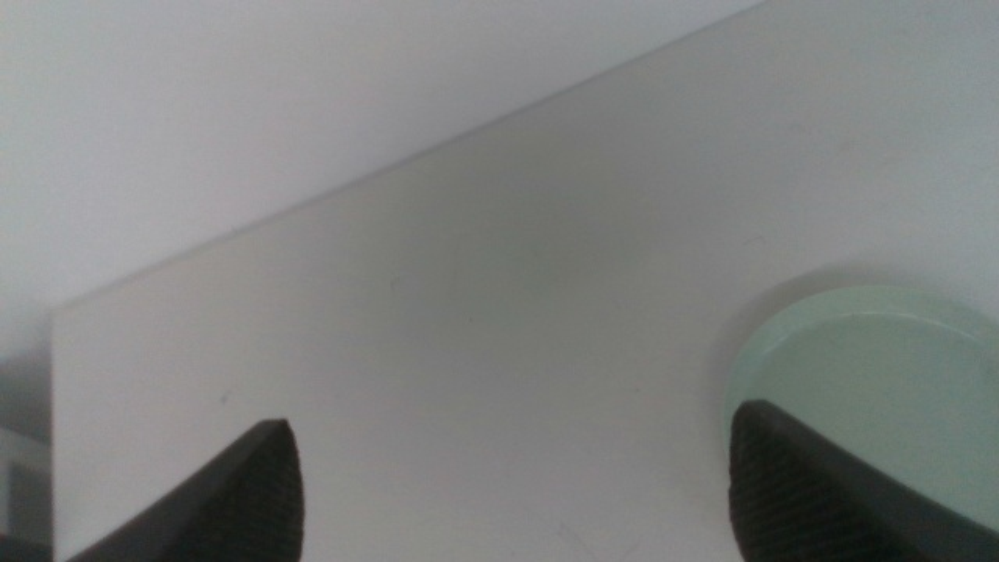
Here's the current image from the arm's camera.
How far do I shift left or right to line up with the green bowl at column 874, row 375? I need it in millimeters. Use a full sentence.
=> To be in line with the green bowl at column 874, row 375, the fingertips should slide 227 mm to the right.
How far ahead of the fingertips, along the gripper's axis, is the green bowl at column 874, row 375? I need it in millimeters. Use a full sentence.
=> Looking down the gripper's axis, the fingertips are behind the green bowl at column 874, row 375 by 286 mm.
